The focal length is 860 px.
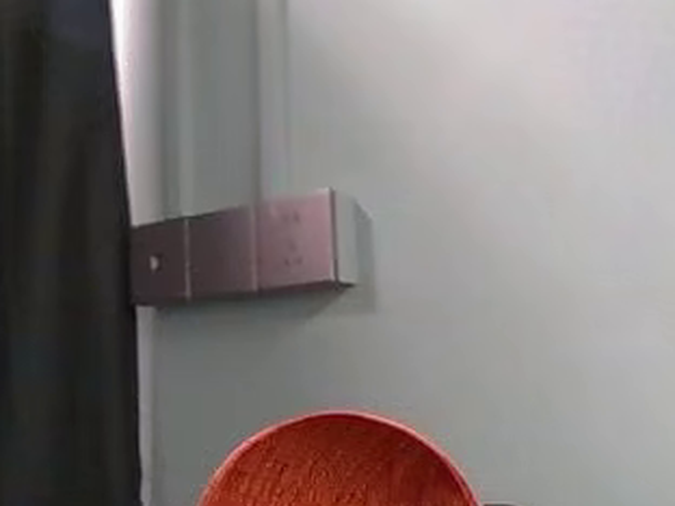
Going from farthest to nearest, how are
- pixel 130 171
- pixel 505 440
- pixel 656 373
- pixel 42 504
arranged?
1. pixel 130 171
2. pixel 42 504
3. pixel 505 440
4. pixel 656 373

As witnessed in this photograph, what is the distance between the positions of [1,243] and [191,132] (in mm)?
225

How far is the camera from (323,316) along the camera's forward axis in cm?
80.7

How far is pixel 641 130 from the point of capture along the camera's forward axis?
666 mm

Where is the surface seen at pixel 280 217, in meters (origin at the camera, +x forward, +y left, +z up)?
(0.785, 0.053, 0.033)

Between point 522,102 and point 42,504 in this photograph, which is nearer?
point 522,102

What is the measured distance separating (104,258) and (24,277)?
0.277 ft

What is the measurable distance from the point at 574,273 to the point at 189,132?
1.395ft

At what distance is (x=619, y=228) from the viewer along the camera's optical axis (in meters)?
0.671

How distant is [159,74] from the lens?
0.917 meters

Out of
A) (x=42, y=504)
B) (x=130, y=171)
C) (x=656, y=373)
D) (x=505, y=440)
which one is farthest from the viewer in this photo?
(x=130, y=171)

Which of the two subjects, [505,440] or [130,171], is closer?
[505,440]

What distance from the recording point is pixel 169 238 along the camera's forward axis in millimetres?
856

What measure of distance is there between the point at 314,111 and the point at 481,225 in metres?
0.204

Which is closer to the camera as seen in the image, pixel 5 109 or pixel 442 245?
pixel 442 245

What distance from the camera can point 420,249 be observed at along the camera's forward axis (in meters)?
0.757

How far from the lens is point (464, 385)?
2.394ft

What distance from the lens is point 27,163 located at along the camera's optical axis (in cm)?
84.5

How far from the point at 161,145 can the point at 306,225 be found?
0.766 ft

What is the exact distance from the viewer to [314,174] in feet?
2.674

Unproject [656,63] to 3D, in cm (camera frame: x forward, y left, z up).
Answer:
(66.3, -24.3, 14.5)

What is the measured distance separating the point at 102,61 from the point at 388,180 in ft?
1.166

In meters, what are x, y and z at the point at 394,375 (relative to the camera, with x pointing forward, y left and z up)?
(0.764, -0.050, -0.108)
